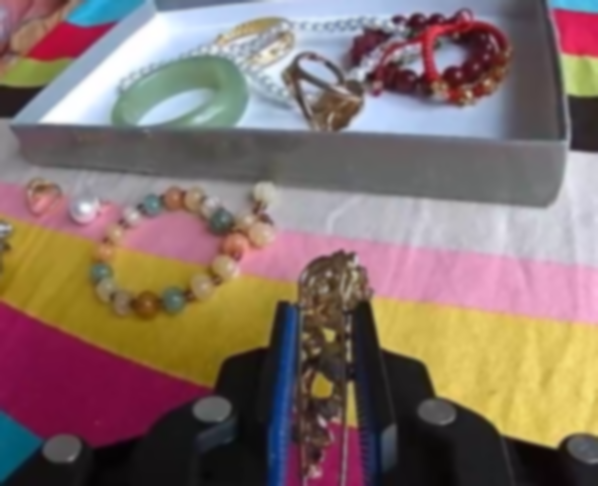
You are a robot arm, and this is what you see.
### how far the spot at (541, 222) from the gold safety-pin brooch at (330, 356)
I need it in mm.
101 mm

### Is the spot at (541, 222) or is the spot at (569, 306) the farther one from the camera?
the spot at (541, 222)

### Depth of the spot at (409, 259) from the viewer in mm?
165 mm

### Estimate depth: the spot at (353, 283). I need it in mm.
126 mm

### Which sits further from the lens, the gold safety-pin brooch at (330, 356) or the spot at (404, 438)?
the gold safety-pin brooch at (330, 356)

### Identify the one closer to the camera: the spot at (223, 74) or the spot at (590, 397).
the spot at (590, 397)

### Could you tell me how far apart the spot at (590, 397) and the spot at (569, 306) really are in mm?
32 mm

